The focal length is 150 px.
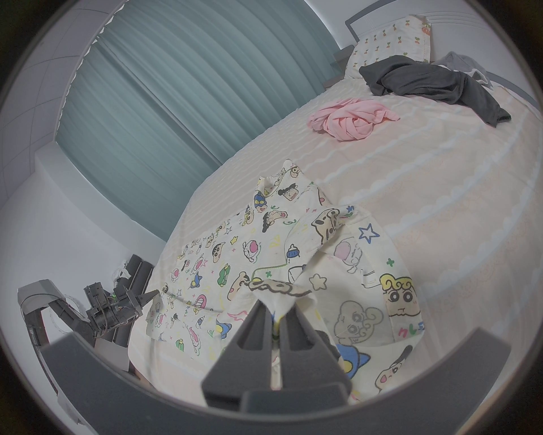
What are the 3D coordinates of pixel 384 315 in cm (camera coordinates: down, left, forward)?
(8.6, -10.0, 9.4)

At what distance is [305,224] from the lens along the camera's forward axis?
0.19m

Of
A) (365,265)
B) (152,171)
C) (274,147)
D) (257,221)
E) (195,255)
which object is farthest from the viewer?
(152,171)

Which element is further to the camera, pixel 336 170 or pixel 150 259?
pixel 150 259

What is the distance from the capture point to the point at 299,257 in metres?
0.17

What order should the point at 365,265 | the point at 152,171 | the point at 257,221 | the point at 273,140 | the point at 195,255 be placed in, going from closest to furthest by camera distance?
1. the point at 365,265
2. the point at 257,221
3. the point at 195,255
4. the point at 273,140
5. the point at 152,171

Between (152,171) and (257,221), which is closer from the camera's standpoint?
(257,221)

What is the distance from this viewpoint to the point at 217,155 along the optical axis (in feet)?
4.46

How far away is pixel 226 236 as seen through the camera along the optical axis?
1.163ft

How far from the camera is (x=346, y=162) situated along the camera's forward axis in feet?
0.84

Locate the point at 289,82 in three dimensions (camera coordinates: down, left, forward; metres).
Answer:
(-1.182, -0.159, 0.995)

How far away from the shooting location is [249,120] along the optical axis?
3.888 ft

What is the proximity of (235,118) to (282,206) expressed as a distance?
129.1 centimetres

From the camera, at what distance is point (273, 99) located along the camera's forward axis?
1.08 m

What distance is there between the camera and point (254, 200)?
333mm

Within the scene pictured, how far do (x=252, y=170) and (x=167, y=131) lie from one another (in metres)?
1.27

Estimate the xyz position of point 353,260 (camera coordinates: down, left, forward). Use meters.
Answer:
(0.047, -0.090, 0.144)

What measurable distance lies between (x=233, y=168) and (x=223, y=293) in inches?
30.41

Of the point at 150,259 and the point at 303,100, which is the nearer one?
the point at 303,100

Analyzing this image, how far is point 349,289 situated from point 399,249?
6.8 cm

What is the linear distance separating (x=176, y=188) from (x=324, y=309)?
6.148ft

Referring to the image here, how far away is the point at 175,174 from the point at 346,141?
5.592 ft

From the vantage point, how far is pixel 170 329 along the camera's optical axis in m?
0.25
